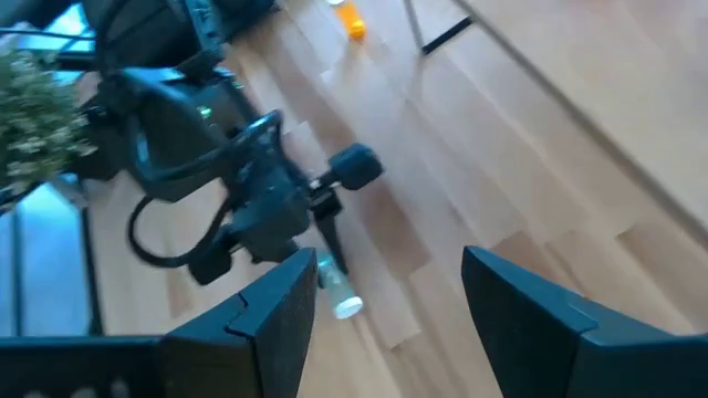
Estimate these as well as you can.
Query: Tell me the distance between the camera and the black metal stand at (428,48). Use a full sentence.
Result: The depth of the black metal stand at (428,48) is 41.6 centimetres.
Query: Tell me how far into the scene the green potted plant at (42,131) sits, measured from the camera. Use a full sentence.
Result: Measured from the camera, the green potted plant at (42,131) is 40.7 centimetres away.
